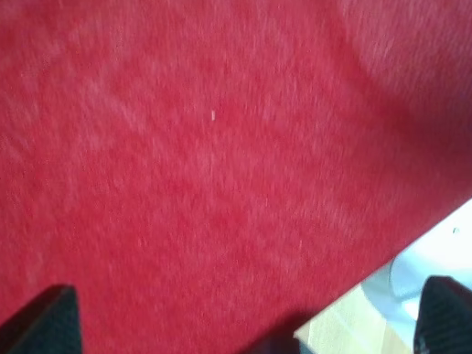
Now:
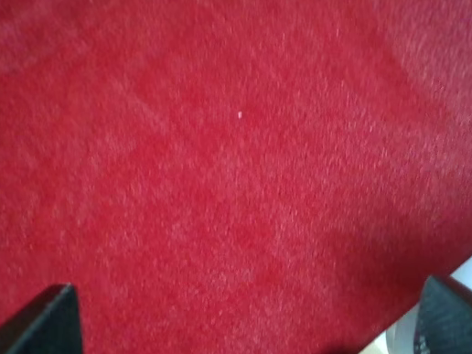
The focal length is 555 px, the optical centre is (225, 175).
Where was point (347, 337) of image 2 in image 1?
[309, 300]
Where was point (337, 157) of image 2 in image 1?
[304, 154]
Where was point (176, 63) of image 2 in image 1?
[150, 64]
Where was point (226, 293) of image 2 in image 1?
[204, 267]
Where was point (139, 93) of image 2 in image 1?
[116, 93]
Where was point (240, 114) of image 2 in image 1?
[213, 113]
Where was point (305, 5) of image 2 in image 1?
[276, 8]
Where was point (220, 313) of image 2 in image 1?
[200, 283]
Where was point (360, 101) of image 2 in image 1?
[327, 103]
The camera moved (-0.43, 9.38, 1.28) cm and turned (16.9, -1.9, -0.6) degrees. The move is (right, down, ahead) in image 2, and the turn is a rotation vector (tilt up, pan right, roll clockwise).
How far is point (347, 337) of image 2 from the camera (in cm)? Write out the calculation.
Match in image 1: (309, 300)
Lens distortion: small
Corrected for the turn = (309, 300) rotated by (-16.9, 1.9, 0.6) degrees = (337, 493)
Parallax in y = 493 − 337 = 156 px
Pixels from centre = 493 − 175 = 318 px
Depth = (focal length × move down − pixels from centre × move ahead) ÷ parallax = (555 × 9.38 − 318 × 1.28) ÷ 156 = (5205.9 − 407.04) ÷ 156 = 4798.86 ÷ 156 = 30.8 cm
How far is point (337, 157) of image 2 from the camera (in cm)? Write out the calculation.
Match in image 1: (304, 154)
Lens distortion: small
Corrected for the turn = (304, 154) rotated by (-16.9, 1.9, 0.6) degrees = (325, 322)
Parallax in y = 322 − 157 = 165 px
Pixels from centre = 322 − 175 = 147 px
Depth = (focal length × move down − pixels from centre × move ahead) ÷ parallax = (555 × 9.38 − 147 × 1.28) ÷ 165 = (5205.9 − 188.16) ÷ 165 = 5017.74 ÷ 165 = 30.4 cm
